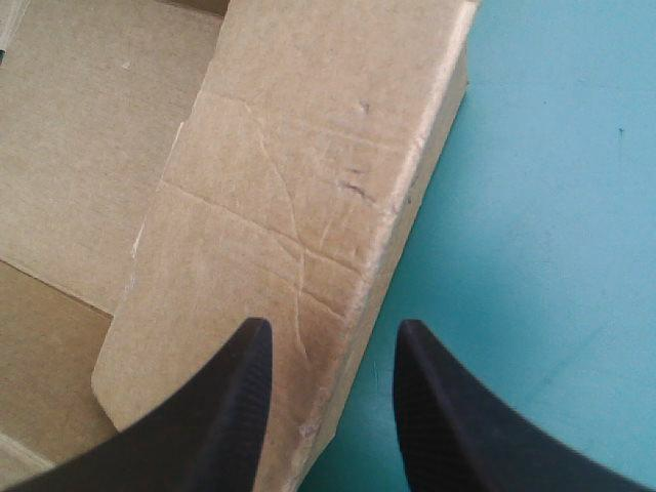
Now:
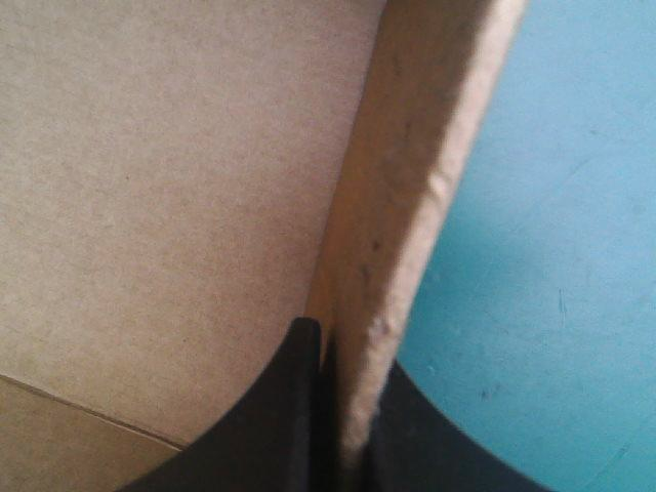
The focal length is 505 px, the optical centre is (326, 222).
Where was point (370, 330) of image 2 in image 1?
moved
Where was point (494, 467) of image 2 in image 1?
on the gripper
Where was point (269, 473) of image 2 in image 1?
on the gripper
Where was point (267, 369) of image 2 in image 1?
on the gripper
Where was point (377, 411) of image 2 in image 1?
on the gripper
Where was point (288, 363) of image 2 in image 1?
on the gripper
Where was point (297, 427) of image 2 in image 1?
on the gripper
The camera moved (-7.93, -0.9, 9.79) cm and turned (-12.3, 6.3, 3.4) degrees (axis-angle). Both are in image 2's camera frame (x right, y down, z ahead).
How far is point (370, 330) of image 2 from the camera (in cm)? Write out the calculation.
Same point in image 1: it moved, so can't triangulate
Estimated depth: about 8.0 cm
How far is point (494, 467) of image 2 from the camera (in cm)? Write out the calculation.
Same point in image 1: it moves with the camera, so can't triangulate
Estimated depth: about 6.5 cm
